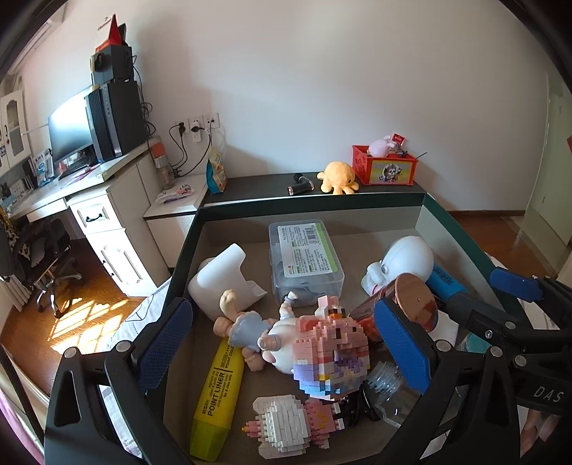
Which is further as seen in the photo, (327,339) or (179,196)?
(179,196)

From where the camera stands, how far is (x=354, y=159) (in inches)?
44.93

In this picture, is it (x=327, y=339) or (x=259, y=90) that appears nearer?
(x=327, y=339)

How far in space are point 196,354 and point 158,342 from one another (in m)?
0.091

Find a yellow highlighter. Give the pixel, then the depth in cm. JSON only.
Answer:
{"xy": [218, 390], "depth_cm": 11.7}

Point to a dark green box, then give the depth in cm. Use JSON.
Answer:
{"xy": [357, 201], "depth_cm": 23.3}

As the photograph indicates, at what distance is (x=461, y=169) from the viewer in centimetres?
120.2

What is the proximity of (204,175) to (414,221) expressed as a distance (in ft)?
3.579

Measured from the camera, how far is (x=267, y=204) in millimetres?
228

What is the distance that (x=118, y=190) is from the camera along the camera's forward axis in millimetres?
698

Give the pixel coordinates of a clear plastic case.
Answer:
(304,258)

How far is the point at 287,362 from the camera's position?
11.8cm

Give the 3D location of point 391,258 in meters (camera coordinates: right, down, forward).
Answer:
(0.079, 0.016, 0.144)

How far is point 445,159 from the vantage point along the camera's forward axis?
1.165m

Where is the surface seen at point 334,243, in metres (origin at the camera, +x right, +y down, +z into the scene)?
(0.060, 0.009, 0.247)

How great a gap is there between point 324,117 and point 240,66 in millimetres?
516

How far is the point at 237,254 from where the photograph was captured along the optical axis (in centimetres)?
16.3

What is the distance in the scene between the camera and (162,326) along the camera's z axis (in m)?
0.077

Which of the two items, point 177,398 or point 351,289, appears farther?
point 351,289

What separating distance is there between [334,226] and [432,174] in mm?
1461
